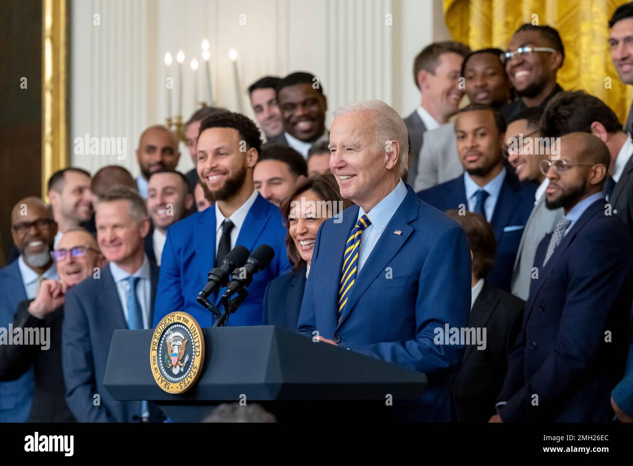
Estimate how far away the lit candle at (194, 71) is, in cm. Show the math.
Opposite edges: (194, 57), (194, 109)
Real size ≈ 39.8 cm
Apparent size = 109 - 57 = 52 px
Focal length ≈ 980 px
Distance = focal length * real size / apparent size = 980 * 39.8 / 52 = 750.1 cm
